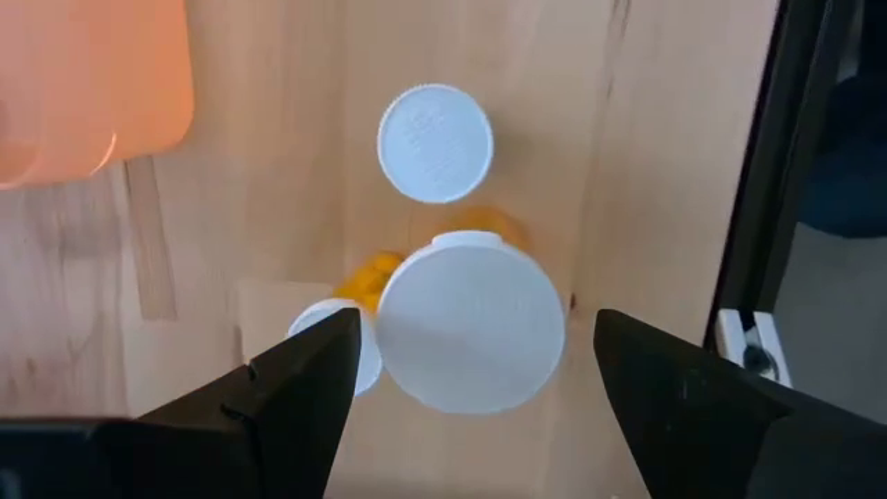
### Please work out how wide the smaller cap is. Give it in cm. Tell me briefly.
Around 2.6 cm across.

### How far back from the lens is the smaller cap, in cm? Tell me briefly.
Looks like 10.2 cm.

